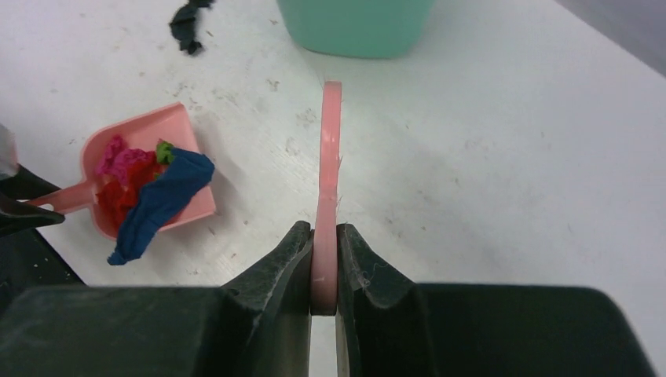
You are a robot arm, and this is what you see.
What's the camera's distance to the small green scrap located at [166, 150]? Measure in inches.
About 15 inches
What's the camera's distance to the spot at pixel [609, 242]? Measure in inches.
About 16 inches
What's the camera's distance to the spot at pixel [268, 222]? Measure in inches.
About 17 inches
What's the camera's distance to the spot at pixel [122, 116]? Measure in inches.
About 18 inches
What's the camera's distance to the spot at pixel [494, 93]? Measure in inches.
About 18 inches
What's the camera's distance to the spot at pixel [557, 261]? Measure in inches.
About 16 inches
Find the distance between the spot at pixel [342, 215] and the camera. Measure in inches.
About 17 inches
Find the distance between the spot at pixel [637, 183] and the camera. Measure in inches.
About 16 inches
